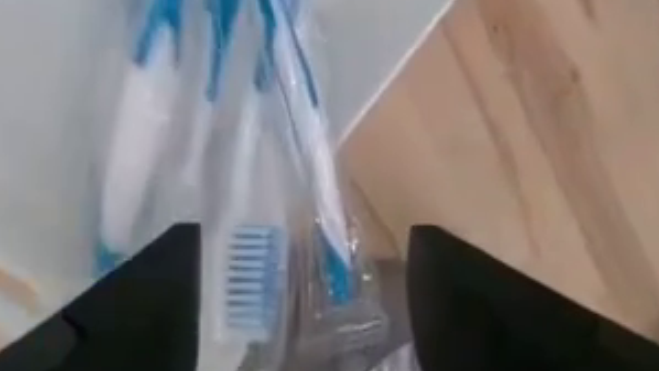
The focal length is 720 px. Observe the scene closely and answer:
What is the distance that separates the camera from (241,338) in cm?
18.0

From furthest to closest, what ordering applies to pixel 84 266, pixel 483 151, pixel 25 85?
pixel 483 151, pixel 84 266, pixel 25 85

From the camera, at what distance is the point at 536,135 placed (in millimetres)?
321

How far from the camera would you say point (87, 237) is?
231 mm

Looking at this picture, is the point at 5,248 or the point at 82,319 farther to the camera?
the point at 5,248

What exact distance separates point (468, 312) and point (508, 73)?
9.09 inches

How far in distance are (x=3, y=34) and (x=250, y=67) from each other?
0.252ft

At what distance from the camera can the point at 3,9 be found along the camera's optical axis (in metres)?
0.193

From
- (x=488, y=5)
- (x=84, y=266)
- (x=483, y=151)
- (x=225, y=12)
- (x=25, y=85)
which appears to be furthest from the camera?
(x=483, y=151)

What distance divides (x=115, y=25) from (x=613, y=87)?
8.96 inches

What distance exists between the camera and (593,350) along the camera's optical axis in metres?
0.072

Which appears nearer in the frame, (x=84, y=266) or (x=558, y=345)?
(x=558, y=345)

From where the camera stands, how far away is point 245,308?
0.182 meters

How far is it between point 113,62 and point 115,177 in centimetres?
5.4

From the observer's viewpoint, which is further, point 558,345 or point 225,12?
point 225,12

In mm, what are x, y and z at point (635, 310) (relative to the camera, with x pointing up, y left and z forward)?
(-62, -154, 393)

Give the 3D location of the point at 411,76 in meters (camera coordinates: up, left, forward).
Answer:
(0.042, -0.030, 0.278)

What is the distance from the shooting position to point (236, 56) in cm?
18.1

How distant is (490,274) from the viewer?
9.1cm

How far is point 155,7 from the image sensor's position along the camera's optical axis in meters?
0.173

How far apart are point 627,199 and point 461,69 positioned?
127 mm

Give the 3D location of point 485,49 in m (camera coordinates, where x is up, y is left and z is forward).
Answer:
(0.055, -0.061, 0.292)
